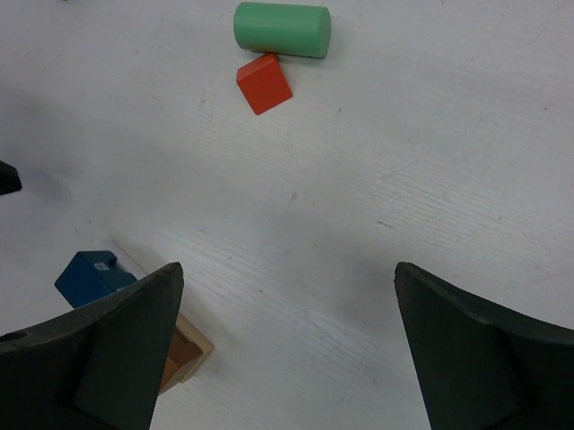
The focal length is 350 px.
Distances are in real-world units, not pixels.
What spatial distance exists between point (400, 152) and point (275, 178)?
0.270 feet

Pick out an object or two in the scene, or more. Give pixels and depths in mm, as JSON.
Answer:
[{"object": "red block", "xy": [264, 83], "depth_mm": 230}]

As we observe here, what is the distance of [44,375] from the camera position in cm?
6.6

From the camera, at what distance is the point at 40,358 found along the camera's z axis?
0.065 metres

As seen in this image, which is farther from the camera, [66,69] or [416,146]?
[66,69]

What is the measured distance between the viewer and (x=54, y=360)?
2.70 inches

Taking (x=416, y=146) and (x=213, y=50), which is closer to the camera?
(x=416, y=146)

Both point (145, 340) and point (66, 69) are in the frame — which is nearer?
point (145, 340)

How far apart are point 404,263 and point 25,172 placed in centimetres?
31.5

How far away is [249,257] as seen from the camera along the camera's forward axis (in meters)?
0.241

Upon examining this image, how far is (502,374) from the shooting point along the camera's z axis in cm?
7.4

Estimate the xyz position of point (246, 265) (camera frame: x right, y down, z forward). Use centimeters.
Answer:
(-3.3, 3.1, 24.1)

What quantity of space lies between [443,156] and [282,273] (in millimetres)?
125

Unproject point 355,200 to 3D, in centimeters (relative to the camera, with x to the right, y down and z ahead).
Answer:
(3.9, -1.3, 22.4)

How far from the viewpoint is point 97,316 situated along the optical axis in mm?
88

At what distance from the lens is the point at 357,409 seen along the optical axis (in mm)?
217

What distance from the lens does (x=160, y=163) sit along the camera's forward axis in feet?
0.865

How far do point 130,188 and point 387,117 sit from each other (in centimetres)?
19.4
